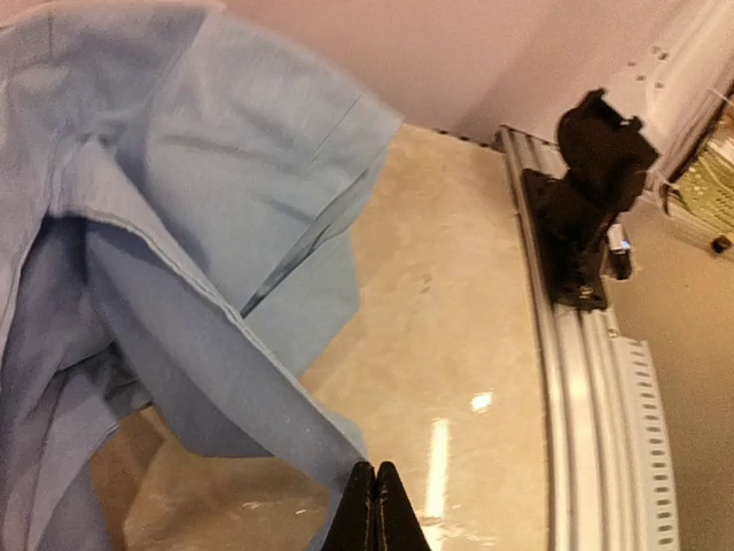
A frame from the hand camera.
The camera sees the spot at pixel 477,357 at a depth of 11.1 inches.
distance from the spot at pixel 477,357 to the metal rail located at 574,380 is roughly 3.4 inches
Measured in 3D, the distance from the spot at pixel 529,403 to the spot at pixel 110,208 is 11.0 inches.
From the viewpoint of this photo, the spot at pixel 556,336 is 12.1 inches away.
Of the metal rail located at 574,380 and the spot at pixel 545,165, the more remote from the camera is the spot at pixel 545,165.
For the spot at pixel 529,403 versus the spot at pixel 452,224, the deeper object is the spot at pixel 452,224.
